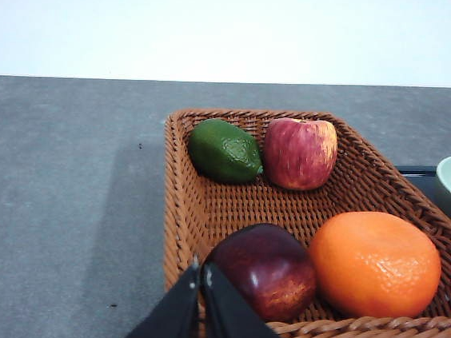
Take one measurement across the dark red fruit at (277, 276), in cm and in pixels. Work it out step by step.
Physical size: about 5.8 cm
Edges: (235, 232), (306, 307)
Apparent size = sqrt((306 - 235)^2 + (307 - 232)^2) = 103 px
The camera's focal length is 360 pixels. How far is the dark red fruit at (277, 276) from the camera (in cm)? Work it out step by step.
Depth = focal length * physical size / apparent size = 360 * 5.8 / 103 = 20.3 cm
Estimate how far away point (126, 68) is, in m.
0.685
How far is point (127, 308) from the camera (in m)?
0.255
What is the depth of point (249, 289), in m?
0.196
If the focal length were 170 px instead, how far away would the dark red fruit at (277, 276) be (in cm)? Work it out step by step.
Depth = focal length * physical size / apparent size = 170 * 5.8 / 103 = 9.6 cm
